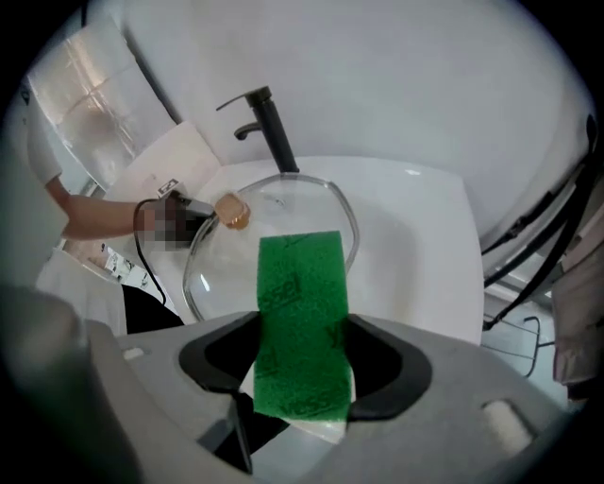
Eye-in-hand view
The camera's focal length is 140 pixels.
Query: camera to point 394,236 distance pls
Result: Looks like 6.8 inches.
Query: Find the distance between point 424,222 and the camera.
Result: Estimated at 6.5 inches.
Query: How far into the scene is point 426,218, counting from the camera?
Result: Roughly 6.5 inches.
